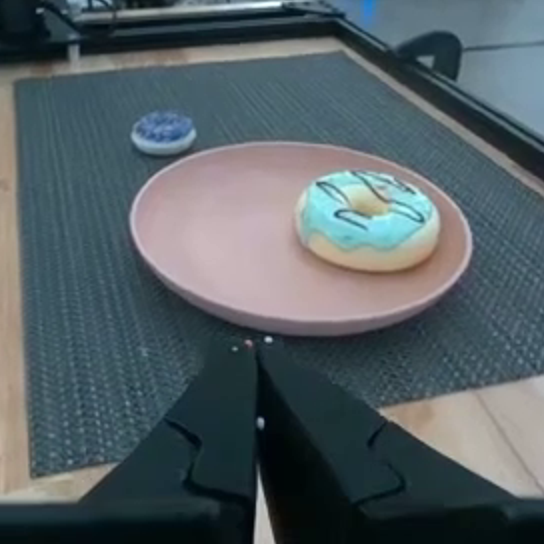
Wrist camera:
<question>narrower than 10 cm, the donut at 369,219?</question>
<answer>Yep</answer>
